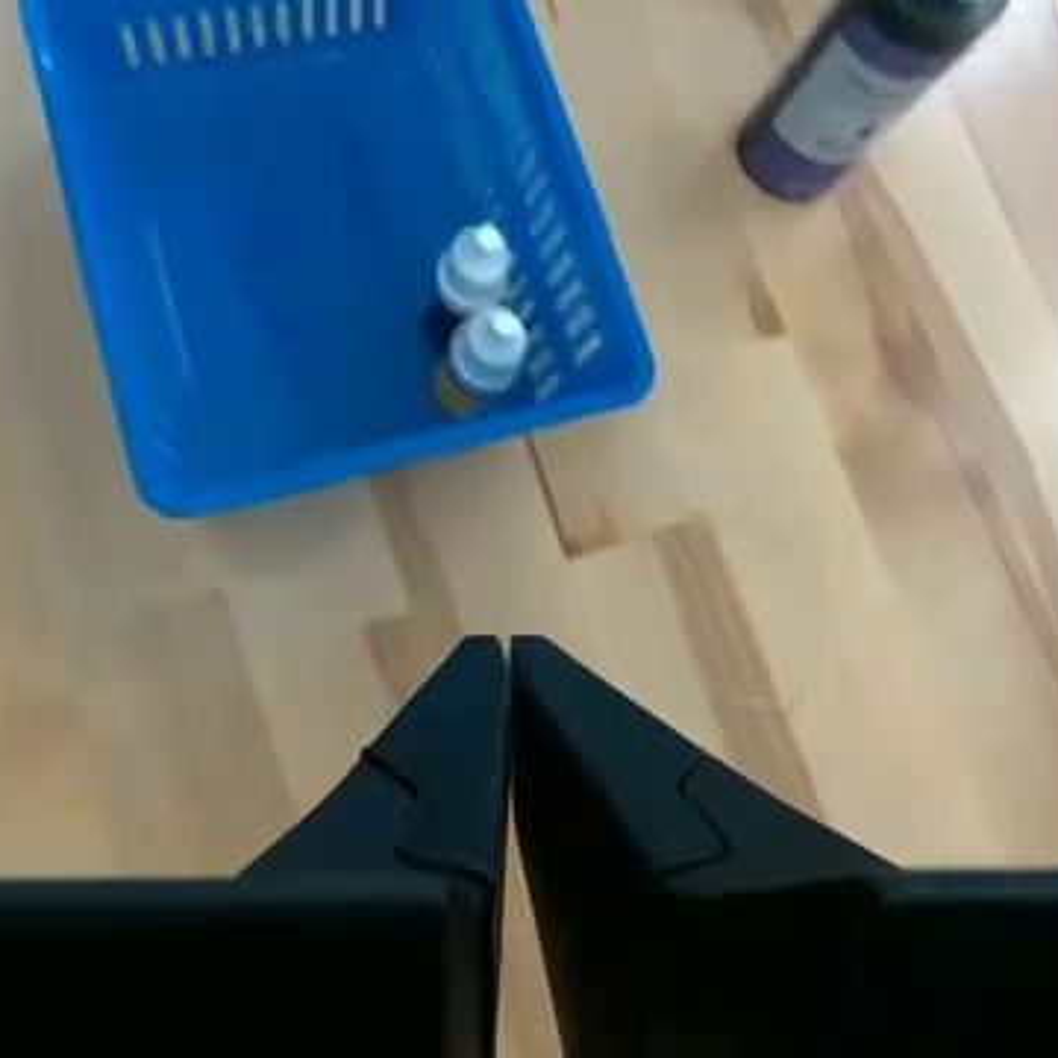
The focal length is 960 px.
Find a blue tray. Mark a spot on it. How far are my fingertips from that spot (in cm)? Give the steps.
Where the fingertips would meet: pixel (527, 685), depth ≈ 10.9 cm
Blue tray: pixel (239, 295), depth ≈ 26.0 cm
Ahead = object depth − fingertip depth = 26.0 − 10.9 = 15.1 cm
Right of the fingertips ≈ -6.4 cm
Down from the fingertips ≈ -8.0 cm
Total distance = √(ahead² + right² + down²) = √(15.1² + (-6.4)² + (-8.0)²) = 18.2 cm
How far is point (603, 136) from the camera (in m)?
0.287
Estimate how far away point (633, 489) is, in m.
0.264
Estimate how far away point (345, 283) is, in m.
0.265
